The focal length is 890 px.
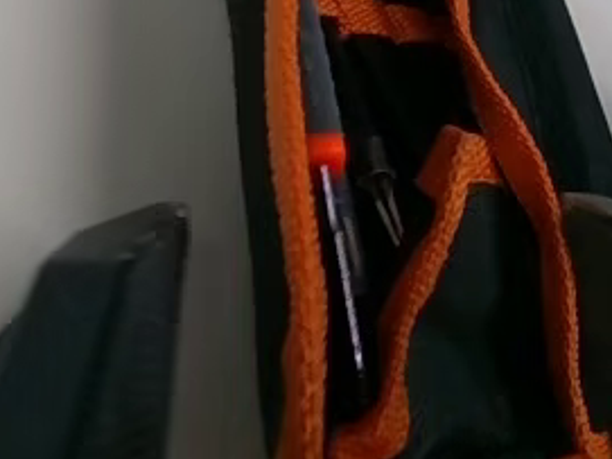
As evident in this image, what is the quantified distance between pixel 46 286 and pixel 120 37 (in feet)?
0.315

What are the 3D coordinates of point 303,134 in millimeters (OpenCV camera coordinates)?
(0, -13, 124)

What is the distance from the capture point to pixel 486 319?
156mm

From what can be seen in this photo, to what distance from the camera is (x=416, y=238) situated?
0.504ft

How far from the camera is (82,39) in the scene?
0.510 feet

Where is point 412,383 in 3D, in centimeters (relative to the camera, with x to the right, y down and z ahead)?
(1.6, 2.3, 14.0)

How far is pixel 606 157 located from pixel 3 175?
0.127 meters

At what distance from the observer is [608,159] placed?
194mm

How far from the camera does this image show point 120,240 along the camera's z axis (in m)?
0.082

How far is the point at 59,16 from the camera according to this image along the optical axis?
15.5 centimetres

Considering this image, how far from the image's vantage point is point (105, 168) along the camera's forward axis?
0.473ft

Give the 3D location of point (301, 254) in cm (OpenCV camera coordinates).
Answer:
(-0.1, 0.3, 11.3)

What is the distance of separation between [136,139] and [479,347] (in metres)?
0.068

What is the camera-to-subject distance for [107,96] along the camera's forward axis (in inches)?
5.98

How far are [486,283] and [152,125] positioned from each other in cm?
6.5

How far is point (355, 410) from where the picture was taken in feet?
0.423
